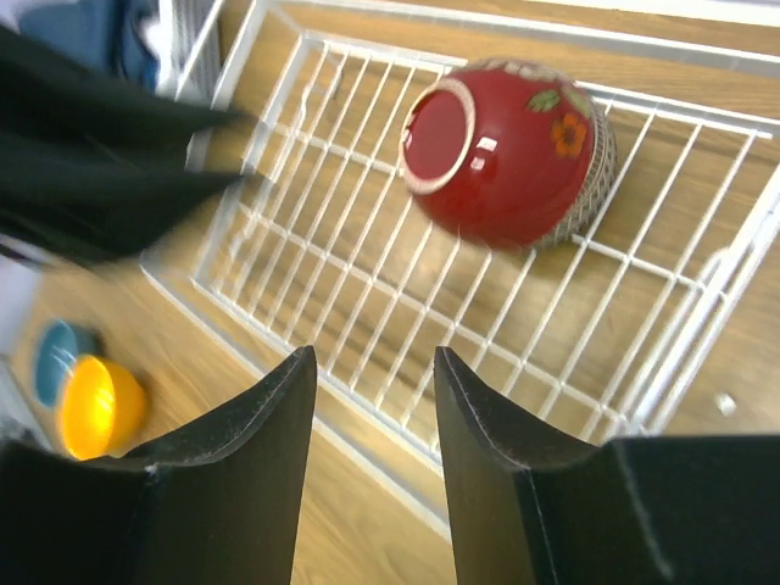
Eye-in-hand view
[request] How far forward of the tool tip is the dish rack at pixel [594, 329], along the tool axis?
Options: 5.6 centimeters | 10.8 centimeters | 1.5 centimeters | 2.9 centimeters
[reply] 10.8 centimeters
[request] Does the dish rack appear on the left or right relative to the tool tip?
Options: right | left
[reply] right
